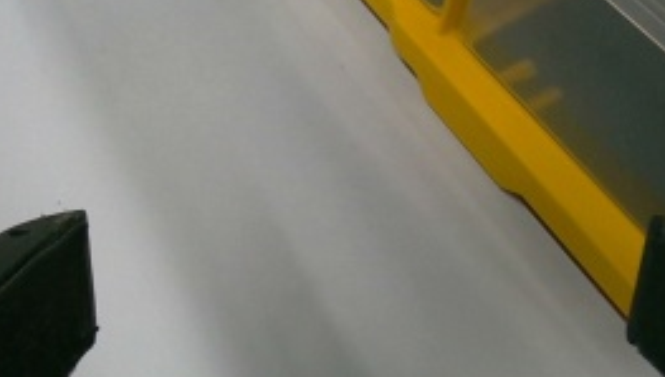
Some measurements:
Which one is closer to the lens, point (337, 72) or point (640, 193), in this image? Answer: Point (640, 193)
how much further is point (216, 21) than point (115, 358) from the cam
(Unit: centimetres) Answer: 6.5 centimetres
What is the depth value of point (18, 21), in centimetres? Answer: 24.1 centimetres
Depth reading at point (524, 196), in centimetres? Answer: 20.0 centimetres
